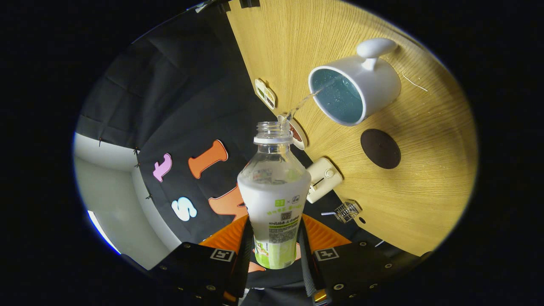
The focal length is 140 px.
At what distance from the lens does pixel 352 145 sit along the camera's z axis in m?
0.328

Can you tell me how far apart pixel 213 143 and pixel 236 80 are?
1.991ft

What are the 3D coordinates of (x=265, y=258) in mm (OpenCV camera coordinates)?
(-12, 133, 121)

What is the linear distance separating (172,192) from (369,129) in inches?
47.47

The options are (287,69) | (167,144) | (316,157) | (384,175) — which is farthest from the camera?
(167,144)

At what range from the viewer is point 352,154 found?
35.5 cm

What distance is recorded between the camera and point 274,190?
9.0 centimetres

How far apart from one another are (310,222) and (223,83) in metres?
1.173

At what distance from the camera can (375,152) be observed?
252mm

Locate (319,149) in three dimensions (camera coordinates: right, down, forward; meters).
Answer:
(0.176, -0.040, 0.540)

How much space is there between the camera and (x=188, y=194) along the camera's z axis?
801 mm

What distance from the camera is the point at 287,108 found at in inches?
21.84

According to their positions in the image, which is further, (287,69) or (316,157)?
(316,157)

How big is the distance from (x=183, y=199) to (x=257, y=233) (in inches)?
38.37

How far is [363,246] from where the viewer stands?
63 mm

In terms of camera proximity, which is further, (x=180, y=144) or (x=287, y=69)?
(x=180, y=144)

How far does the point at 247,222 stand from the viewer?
0.127 metres

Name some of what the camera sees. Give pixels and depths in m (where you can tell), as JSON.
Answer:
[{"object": "cup", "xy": [355, 84], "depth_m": 0.097}, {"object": "bottle", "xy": [274, 191], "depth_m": 0.090}, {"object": "bench", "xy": [425, 178]}, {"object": "thin clear stream", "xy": [304, 101]}, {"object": "dark round coaster", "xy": [380, 148], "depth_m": 0.231}]
